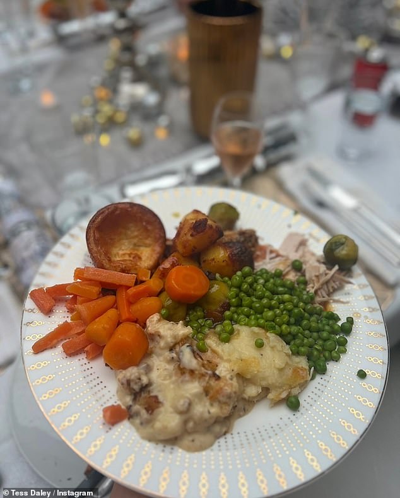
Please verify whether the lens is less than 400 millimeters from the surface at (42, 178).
no

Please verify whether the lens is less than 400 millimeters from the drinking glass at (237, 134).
no

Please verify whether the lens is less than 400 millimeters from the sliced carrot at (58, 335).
no

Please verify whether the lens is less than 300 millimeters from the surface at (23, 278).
no

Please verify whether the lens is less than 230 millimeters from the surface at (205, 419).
no

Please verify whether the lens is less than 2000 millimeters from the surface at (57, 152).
yes

